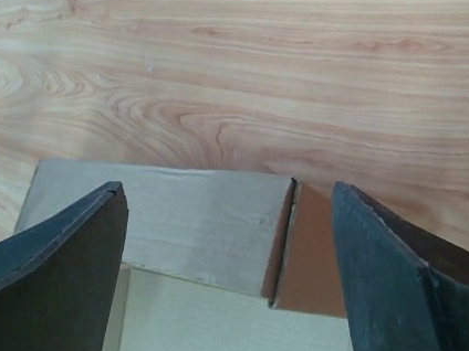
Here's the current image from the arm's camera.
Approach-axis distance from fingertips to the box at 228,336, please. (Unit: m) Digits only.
0.013
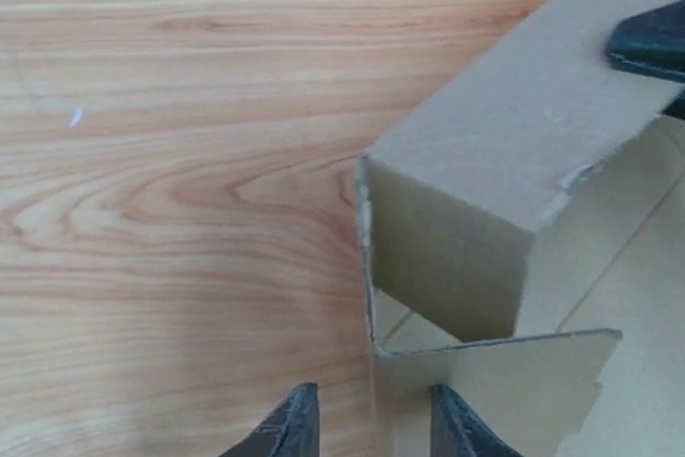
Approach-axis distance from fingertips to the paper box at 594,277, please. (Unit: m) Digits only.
0.109
